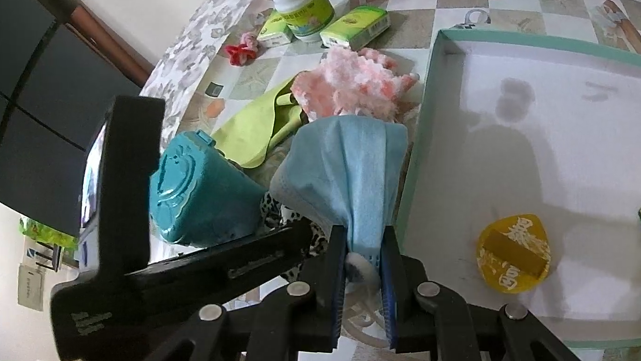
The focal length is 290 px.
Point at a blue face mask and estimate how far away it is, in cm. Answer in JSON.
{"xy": [339, 175], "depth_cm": 11.9}
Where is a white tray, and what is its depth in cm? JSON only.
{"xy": [570, 133], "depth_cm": 18.2}
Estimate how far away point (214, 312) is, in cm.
6.5
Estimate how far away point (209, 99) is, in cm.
35.1
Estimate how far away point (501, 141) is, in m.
0.20
